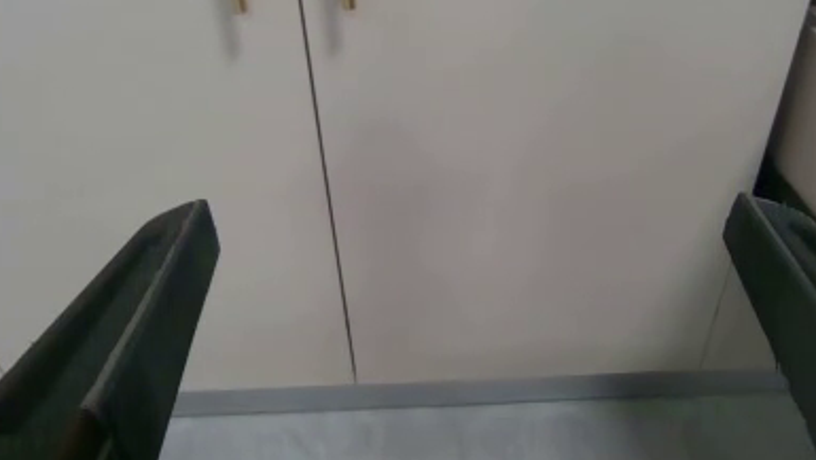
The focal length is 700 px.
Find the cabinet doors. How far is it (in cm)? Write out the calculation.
Location: (448, 94)
Endpoints: (321, 120), (770, 120)
Size in pixels = 770 - 321 = 449 px
Real size ~ 40.6 cm
Distance = focal length * real size / size in pixels = 700 * 40.6 / 449 = 63.3 cm
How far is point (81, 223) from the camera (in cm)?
67.4
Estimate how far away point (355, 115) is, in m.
0.61
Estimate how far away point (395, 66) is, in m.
0.58
